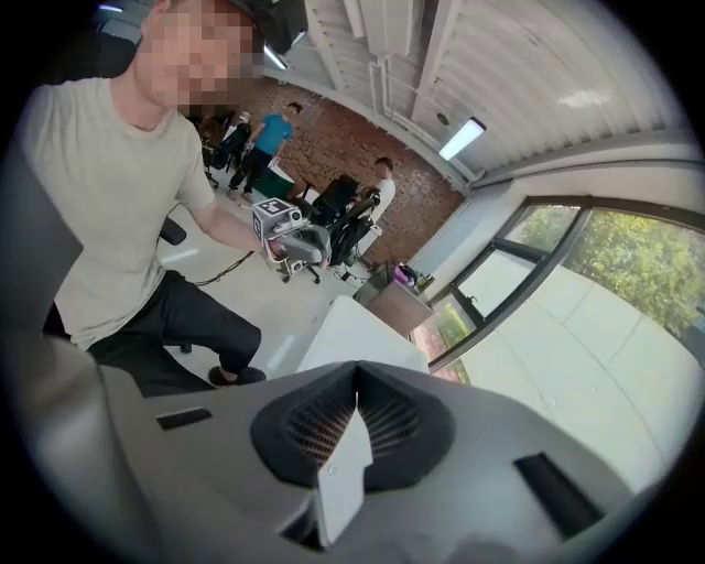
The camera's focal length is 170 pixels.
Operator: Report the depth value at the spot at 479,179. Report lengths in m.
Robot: I'd say 2.50 metres.
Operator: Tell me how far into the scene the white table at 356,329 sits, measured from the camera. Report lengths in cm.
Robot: Roughly 89 centimetres.
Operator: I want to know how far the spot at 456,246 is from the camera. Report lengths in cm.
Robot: Around 212 centimetres.
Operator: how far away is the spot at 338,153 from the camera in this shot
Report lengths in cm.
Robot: About 335 centimetres from the camera.
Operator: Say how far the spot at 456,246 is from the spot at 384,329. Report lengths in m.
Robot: Roughly 1.85 metres.
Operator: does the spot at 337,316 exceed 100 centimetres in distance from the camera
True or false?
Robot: False
